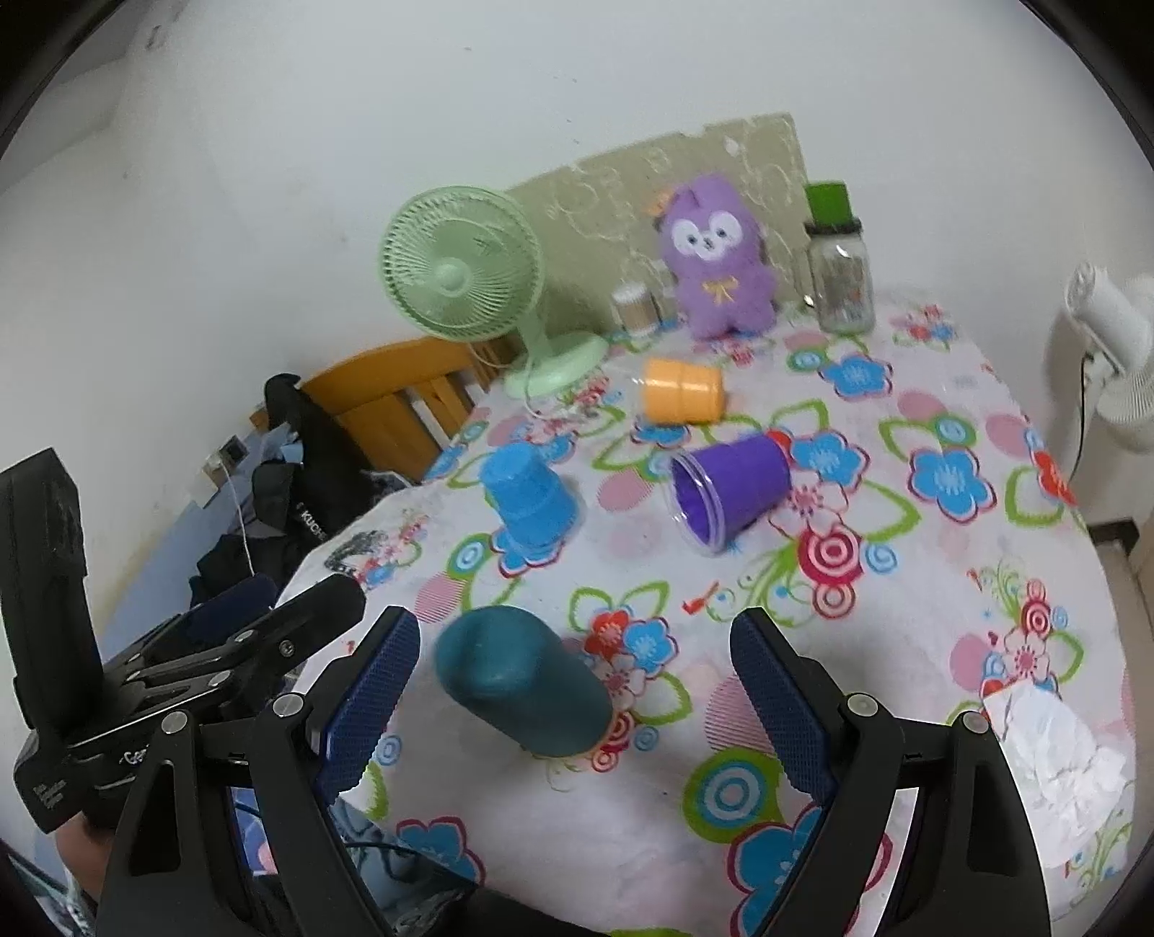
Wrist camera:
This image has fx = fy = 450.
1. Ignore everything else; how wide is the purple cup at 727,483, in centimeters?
6.0 cm
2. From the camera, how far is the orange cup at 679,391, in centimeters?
39.9 cm
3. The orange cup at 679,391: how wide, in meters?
0.077 m
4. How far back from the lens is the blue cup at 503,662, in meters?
0.183 m
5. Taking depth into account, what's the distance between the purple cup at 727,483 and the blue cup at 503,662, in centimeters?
17.9 cm
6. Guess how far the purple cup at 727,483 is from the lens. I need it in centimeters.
27.5 cm
